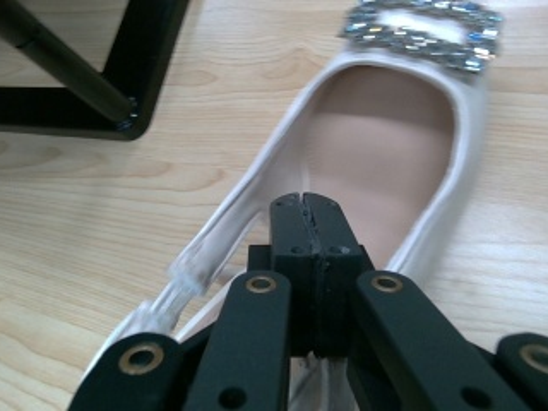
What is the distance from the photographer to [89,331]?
19.1cm

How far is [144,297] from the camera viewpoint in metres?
0.188

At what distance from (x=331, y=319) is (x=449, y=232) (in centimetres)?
9.8

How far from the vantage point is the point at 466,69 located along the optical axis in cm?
15.0

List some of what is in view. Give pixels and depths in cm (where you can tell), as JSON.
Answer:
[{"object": "insole", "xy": [387, 136], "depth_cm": 17.6}, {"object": "glittering buckle", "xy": [422, 29]}]

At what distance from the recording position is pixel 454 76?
0.152 metres

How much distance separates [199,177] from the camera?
20.0cm

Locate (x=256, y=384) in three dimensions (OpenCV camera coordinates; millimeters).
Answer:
(-2, 24, 49)

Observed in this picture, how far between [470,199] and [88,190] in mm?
203

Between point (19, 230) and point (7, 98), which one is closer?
point (19, 230)

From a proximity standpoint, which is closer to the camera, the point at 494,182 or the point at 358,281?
the point at 358,281

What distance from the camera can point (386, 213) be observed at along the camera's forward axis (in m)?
0.166

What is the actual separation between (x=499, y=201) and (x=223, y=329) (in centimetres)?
14.1

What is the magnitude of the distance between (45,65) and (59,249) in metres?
0.102

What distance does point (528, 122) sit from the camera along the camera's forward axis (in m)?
0.161

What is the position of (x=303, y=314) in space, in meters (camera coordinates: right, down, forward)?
(0.007, 0.024, 0.081)

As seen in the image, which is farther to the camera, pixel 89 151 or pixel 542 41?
pixel 89 151

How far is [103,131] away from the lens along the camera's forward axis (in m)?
0.217
